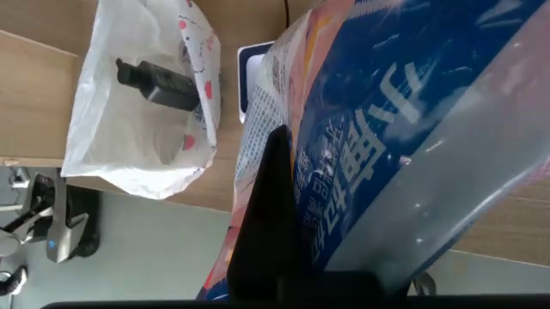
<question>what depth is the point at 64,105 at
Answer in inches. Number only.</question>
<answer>27.8</answer>
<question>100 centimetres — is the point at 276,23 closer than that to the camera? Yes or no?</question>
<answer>Yes.</answer>
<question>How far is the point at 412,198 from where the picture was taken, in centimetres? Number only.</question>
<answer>5.5</answer>
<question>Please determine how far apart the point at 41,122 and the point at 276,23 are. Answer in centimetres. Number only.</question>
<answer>62.8</answer>
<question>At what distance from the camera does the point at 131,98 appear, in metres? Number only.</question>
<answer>0.486</answer>
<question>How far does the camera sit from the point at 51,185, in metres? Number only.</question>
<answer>1.728</answer>
